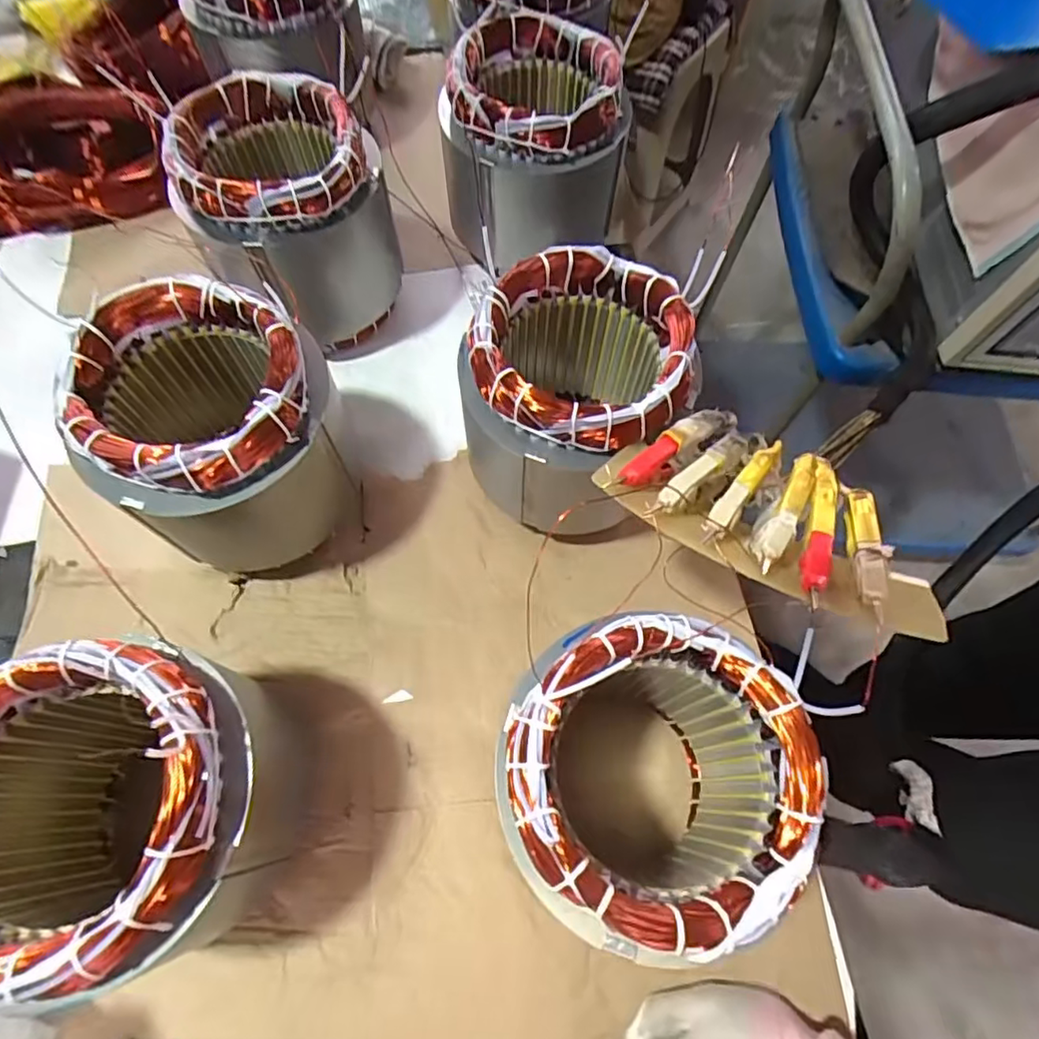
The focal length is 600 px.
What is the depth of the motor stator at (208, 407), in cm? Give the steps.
Endpoints: (55, 425), (344, 425)
True size ≈ 19.0 cm
Size in the image = 344 - 55 = 289 px
Depth = focal length · true size / size in the image = 600 · 19.0 / 289 = 39.4 cm
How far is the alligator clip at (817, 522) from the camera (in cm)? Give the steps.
Endpoints: (826, 460), (813, 608)
True size ≈ 7.3 cm
Size in the image = √((826 - 813)² + (608 - 460)²) = 149 px
Depth = focal length · true size / size in the image = 600 · 7.3 / 149 = 29.4 cm
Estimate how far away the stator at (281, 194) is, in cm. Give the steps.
Endpoints: (321, 80), (323, 350)
True size ≈ 22.2 cm
Size in the image = √((323 - 321)² + (350 - 80)²) = 270 px
Depth = focal length · true size / size in the image = 600 · 22.2 / 270 = 49.3 cm
